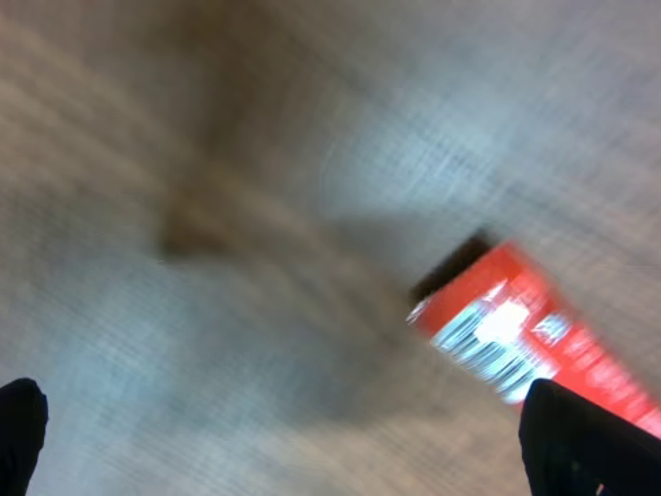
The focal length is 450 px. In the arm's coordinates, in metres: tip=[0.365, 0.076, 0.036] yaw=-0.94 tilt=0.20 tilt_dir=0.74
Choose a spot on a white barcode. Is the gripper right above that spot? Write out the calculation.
White barcode: at (506, 364)
Spot straight below the gripper: (277, 323)
Offset right in the image ≈ 0.066 m
Offset up in the image ≈ -0.008 m
Image right, in the arm's axes = (cos(yaw), sin(yaw)) = (cos(-0.94), sin(-0.94)) = (0.590, -0.808)
Image up, in the arm's axes = (-sin(yaw), cos(yaw)) = (0.808, 0.590)
Move = offset right · image right + offset up · image up = 0.066 · (0.590, -0.808) + (-0.008) · (0.808, 0.590) = (0.032, -0.058) m
Goal = tip + move = (0.365, 0.076) + (0.032, -0.058) = (0.397, 0.018) m
Length of the move = √(0.032² + (-0.058)²) = 0.066 m
Lined up (within 0.02 m)? 0.066 ≥ 0.02, so no
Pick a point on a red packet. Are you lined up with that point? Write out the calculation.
Red packet: at (493, 316)
Spot straight below the gripper: (277, 323)
Offset right in the image ≈ 0.061 m
Offset up in the image ≈ 0.007 m
Image right, in the arm's axes = (cos(yaw), sin(yaw)) = (cos(-0.94), sin(-0.94)) = (0.590, -0.808)
Image up, in the arm's axes = (-sin(yaw), cos(yaw)) = (0.808, 0.590)
Move = offset right · image right + offset up · image up = 0.061 · (0.590, -0.808) + 0.007 · (0.808, 0.590) = (0.042, -0.045) m
Goal = tip + move = (0.365, 0.076) + (0.042, -0.045) = (0.407, 0.031) m
Length of the move = √(0.042² + (-0.045)²) = 0.062 m
Lined up (within 0.02 m)? 0.062 ≥ 0.02, so no
